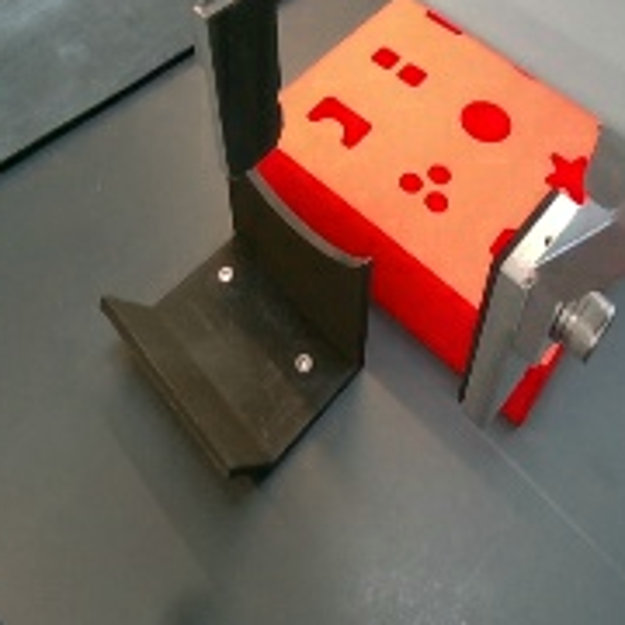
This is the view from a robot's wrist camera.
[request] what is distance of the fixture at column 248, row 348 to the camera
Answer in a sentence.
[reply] The distance between the lens and the fixture at column 248, row 348 is 34.1 centimetres.
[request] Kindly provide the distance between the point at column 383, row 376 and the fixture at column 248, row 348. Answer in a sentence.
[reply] The distance separating the point at column 383, row 376 and the fixture at column 248, row 348 is roughly 8.6 centimetres.
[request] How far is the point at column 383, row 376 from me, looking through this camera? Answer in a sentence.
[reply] The camera sees the point at column 383, row 376 at a depth of 33.8 centimetres.
